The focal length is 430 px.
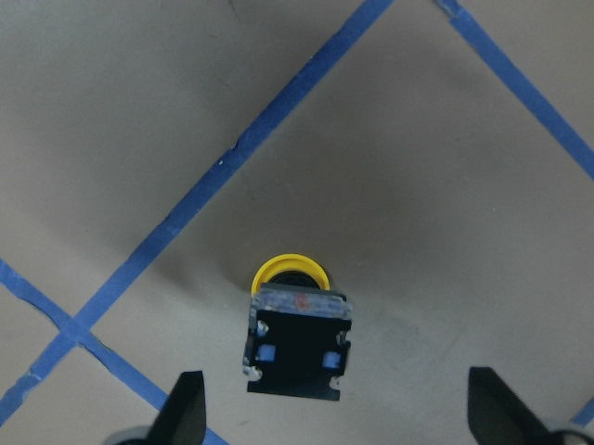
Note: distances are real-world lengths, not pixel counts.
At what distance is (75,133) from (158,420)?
144 millimetres

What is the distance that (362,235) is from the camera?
21.7 centimetres

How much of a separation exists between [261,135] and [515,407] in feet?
0.493

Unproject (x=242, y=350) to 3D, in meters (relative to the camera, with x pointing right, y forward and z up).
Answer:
(-0.029, 0.220, -0.065)

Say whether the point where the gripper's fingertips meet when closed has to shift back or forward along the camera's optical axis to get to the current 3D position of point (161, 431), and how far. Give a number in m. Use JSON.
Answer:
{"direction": "back", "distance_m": 0.050}

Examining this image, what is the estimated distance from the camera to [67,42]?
19.5cm

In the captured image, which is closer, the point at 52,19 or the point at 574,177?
the point at 52,19

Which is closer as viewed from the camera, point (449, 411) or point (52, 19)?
point (52, 19)

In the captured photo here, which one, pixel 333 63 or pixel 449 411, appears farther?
pixel 449 411

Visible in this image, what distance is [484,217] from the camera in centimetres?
22.0

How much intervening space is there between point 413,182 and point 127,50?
0.489 feet

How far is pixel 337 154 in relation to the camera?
21.0 centimetres

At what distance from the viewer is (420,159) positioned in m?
0.214

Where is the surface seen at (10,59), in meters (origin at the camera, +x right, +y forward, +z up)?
(-0.131, 0.194, 0.075)

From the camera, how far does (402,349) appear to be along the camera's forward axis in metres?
0.226

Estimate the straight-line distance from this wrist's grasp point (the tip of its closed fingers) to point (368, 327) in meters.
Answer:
0.067

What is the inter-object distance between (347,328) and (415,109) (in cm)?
11.8

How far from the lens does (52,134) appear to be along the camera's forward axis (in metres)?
0.200

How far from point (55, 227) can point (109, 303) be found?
4.4 centimetres

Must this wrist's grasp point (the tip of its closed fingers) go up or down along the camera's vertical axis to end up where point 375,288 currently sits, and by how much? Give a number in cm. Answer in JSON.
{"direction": "up", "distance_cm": 2.4}

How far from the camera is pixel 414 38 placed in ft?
0.677

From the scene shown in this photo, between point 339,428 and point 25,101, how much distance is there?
0.734ft

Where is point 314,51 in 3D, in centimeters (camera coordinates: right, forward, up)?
(0.7, 20.4, 8.2)

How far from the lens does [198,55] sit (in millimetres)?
200

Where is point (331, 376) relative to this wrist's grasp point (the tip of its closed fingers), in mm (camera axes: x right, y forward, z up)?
(-1, -11, 5)
